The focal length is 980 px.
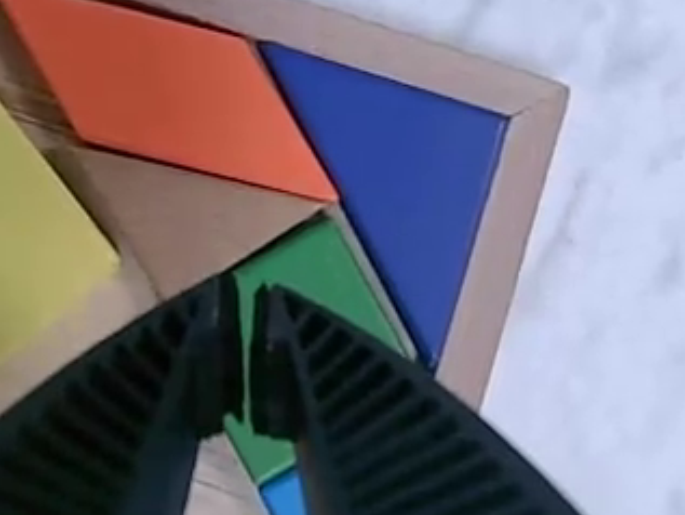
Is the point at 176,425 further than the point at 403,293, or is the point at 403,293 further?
the point at 403,293

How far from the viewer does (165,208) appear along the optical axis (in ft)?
0.59

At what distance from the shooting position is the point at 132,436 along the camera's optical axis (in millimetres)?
104

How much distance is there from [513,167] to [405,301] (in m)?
0.03

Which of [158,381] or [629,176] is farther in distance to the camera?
[629,176]

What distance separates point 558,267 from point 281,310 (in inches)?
3.31

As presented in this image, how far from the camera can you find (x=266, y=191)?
183 millimetres

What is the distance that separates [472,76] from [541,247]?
3.6cm

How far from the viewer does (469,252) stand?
18.8cm

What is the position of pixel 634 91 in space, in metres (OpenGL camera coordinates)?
(0.057, 0.033, -0.197)

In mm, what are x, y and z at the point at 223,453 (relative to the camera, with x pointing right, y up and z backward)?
(-23, -37, -190)

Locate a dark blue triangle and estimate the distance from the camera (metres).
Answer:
[420,178], 0.186 metres

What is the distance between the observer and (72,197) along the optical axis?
0.18 m

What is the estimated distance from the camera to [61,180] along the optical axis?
17.5cm

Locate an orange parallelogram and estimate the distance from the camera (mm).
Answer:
(165,89), 179 mm

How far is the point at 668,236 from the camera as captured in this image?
0.20 m

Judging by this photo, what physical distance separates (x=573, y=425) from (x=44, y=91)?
0.392 ft

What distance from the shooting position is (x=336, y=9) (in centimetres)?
18.3
